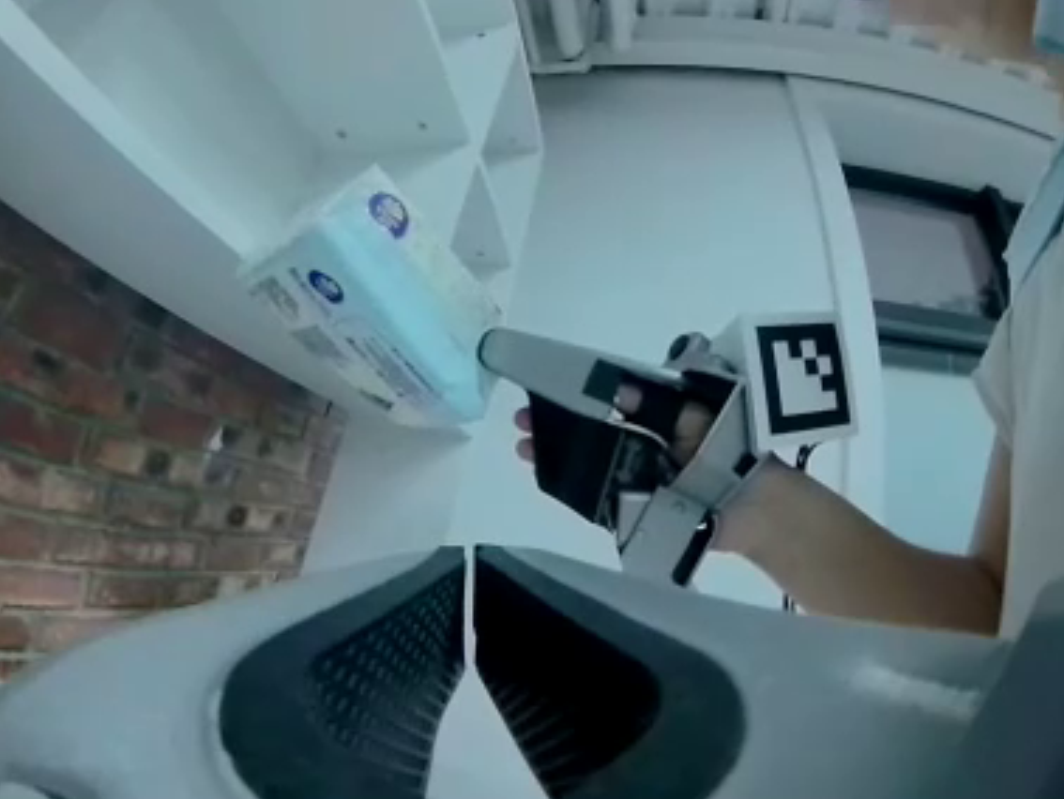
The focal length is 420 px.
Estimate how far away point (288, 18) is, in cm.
38.9
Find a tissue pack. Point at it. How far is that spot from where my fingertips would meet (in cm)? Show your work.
Where the fingertips would meet: at (504, 537), depth: about 11.0 cm
Tissue pack: at (367, 288), depth: about 17.4 cm
Forward = object depth - fingertip depth = 17.4 - 11.0 = 6.4 cm
Right of the fingertips: about -5.3 cm
Down from the fingertips: about -7.6 cm
Straight-line distance = sqrt(forward^2 + right^2 + down^2) = sqrt(6.4^2 + (-5.3)^2 + (-7.6)^2) = 11.3 cm
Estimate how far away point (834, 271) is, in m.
0.92
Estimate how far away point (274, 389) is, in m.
0.66
